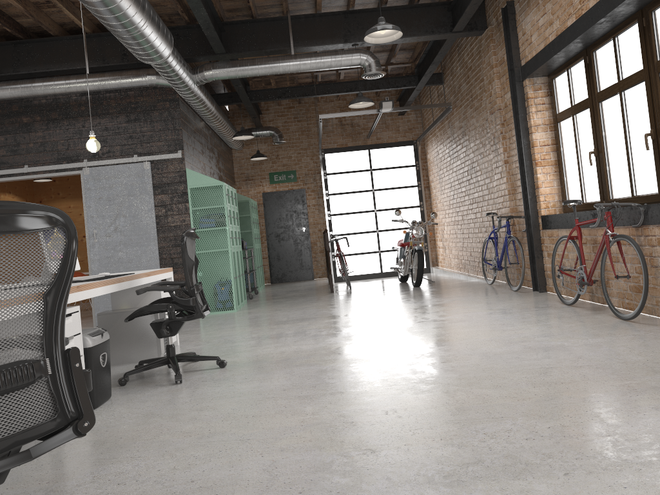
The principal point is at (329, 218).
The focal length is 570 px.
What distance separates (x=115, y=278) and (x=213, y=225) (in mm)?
3999

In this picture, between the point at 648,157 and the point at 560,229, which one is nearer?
the point at 648,157

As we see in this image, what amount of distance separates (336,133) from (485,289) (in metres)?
6.55

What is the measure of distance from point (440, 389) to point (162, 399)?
1.73 meters

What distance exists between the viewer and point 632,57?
5.06m

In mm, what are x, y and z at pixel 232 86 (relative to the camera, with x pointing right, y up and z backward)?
(-2016, 2736, -11786)

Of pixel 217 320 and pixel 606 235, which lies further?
pixel 217 320

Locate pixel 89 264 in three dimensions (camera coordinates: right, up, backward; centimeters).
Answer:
(-338, -65, -801)

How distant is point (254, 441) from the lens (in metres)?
2.65

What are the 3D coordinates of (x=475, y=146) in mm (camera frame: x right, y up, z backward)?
(2334, 1156, -9168)

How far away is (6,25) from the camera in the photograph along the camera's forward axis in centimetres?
742

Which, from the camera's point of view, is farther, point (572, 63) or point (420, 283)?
point (420, 283)

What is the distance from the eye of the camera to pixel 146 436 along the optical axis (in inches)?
114

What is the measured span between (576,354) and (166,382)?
9.14 ft

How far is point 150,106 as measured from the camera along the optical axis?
26.6 feet

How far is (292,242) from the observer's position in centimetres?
1306

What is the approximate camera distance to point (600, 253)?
5.01 m

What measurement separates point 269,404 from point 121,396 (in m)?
1.18

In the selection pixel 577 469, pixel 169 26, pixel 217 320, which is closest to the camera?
pixel 577 469

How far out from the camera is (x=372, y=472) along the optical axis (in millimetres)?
2165

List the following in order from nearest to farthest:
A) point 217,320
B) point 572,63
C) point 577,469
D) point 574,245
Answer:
point 577,469 → point 574,245 → point 572,63 → point 217,320

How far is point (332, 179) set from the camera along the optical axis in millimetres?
13196

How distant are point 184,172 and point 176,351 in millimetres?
3441
